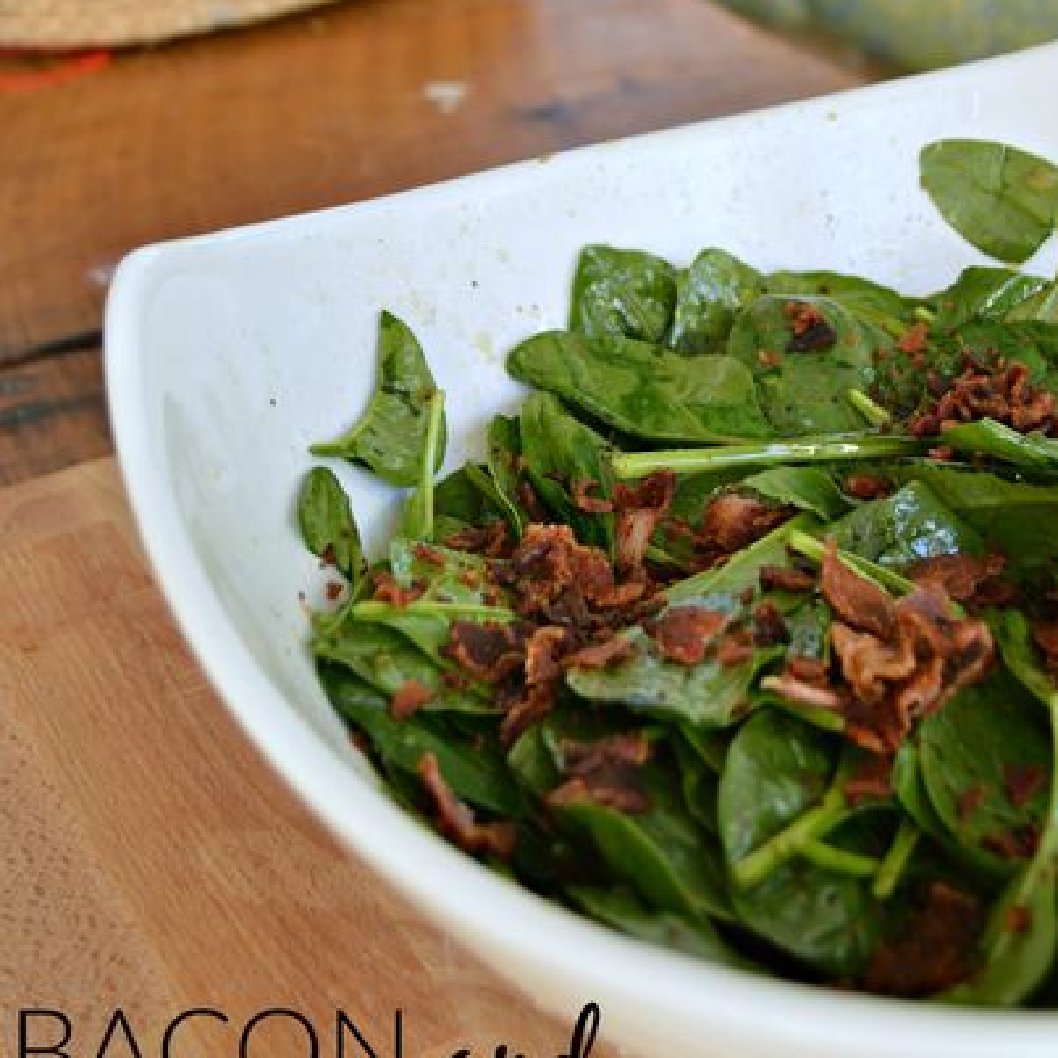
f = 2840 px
Relative to the camera, the spinach leaf at pixel (1027, 896) sits at a depth of 384 millimeters.
A ruler laid along the plant stem at pixel (762, 455) would read about 54 millimeters.
The true width of the crumbled bacon piece at pixel (891, 657) is 29 millimeters.
From where the picture was taken, the crumbled bacon piece at pixel (891, 657) is about 423 millimeters away.
The plant stem at pixel (762, 455) lies at a distance from the crumbled bacon piece at pixel (891, 657) of about 73 millimeters.
